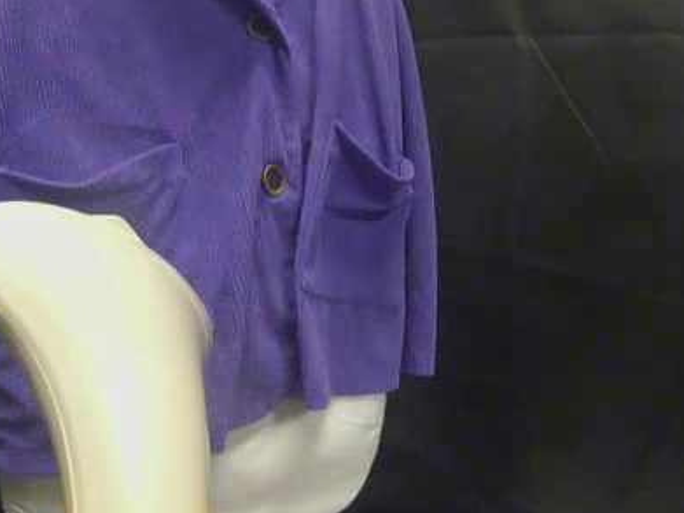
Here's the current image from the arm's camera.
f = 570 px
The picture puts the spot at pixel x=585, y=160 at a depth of 29 inches.
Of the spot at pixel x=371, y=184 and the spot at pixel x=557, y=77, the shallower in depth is the spot at pixel x=371, y=184.
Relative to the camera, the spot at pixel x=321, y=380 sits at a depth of 16 inches.
